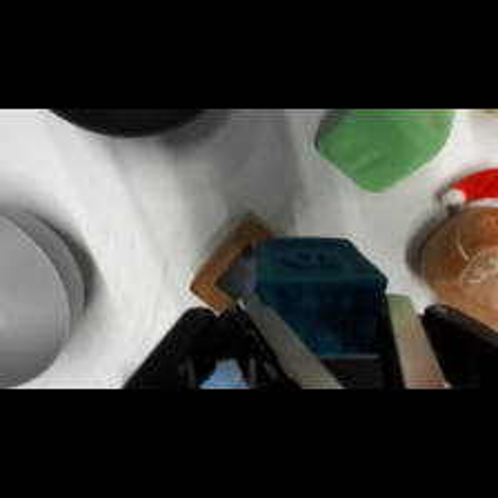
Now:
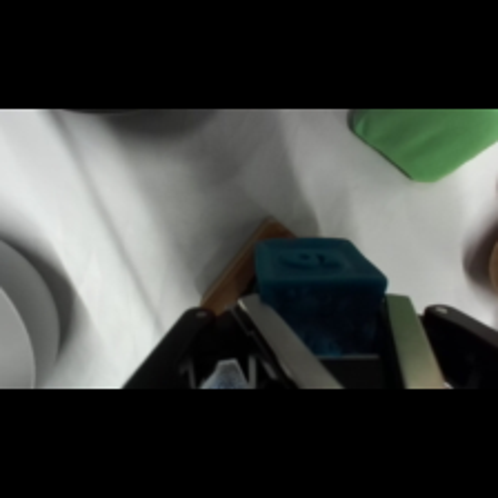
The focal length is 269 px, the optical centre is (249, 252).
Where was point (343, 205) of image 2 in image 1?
[309, 207]
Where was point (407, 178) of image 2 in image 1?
[360, 188]
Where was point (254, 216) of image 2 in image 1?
[239, 212]
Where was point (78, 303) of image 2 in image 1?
[98, 274]
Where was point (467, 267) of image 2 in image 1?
[409, 261]
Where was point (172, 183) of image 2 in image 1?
[175, 183]
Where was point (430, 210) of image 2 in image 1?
[379, 213]
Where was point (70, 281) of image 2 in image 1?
[92, 256]
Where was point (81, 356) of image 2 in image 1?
[98, 317]
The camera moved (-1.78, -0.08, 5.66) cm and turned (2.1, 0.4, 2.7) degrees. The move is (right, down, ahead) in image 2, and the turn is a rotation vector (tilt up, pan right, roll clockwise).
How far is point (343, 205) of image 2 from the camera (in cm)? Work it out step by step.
Match in image 1: (309, 207)
Lens distortion: small
Corrected for the turn = (309, 207) rotated by (-2.1, -0.4, -2.7) degrees = (305, 214)
Parallax in x = 305 - 343 = -38 px
Pixels from centre = 305 - 249 = 56 px
Depth = (focal length × move right - pixels from centre × move ahead) / parallax = (269 × (-1.78) - 56 × 5.66) / (-38) = (-478.82 - 316.96) / (-38) = -795.78 / (-38) = 20.9 cm
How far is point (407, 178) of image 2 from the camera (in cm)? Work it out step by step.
Match in image 1: (360, 188)
Lens distortion: small
Corrected for the turn = (360, 188) rotated by (-2.1, -0.4, -2.7) degrees = (354, 193)
Parallax in x = 354 - 407 = -53 px
Pixels from centre = 354 - 249 = 105 px
Depth = (focal length × move right - pixels from centre × move ahead) / parallax = (269 × (-1.78) - 105 × 5.66) / (-53) = (-478.82 - 594.3) / (-53) = -1073.12 / (-53) = 20.2 cm
